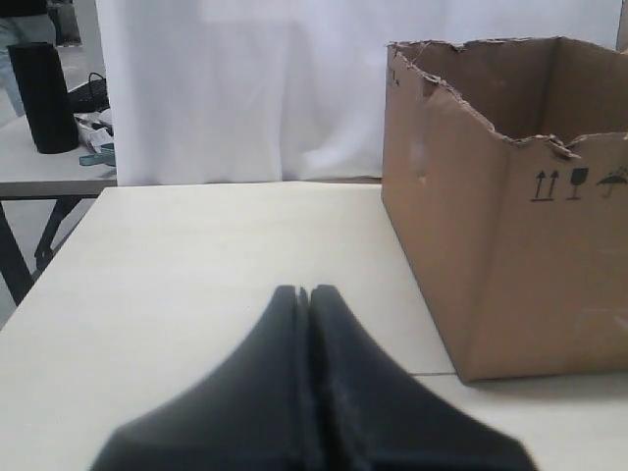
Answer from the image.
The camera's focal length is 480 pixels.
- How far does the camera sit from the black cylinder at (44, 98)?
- Roughly 0.909 m from the viewpoint.
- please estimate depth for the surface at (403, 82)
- About 0.526 m.
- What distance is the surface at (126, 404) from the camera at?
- Looks like 0.374 m.
